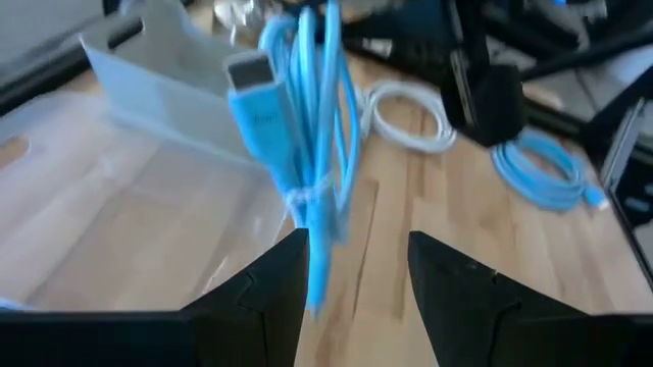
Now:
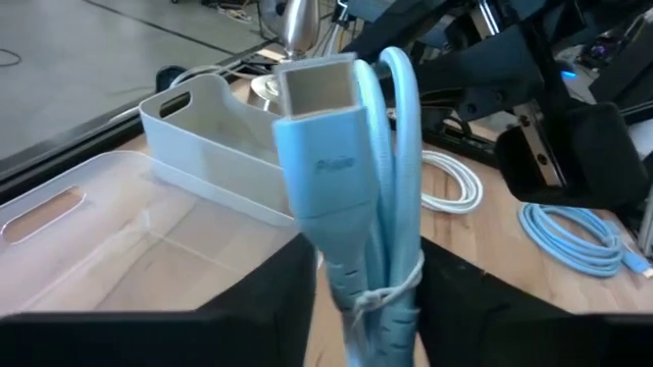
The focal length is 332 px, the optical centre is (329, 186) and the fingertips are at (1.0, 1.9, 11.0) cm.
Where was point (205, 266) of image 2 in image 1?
[178, 213]
